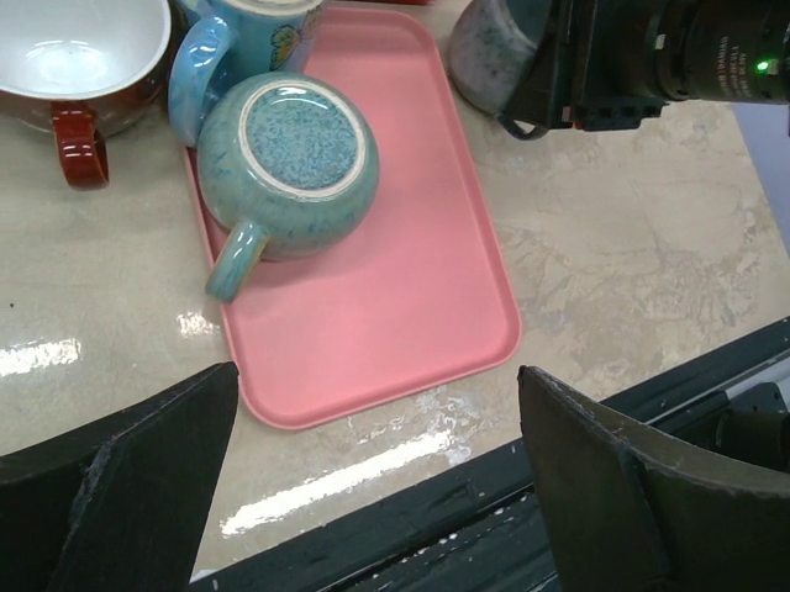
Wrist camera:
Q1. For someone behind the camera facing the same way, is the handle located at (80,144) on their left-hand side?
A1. yes

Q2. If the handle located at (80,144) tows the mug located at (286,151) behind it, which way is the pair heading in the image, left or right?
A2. left

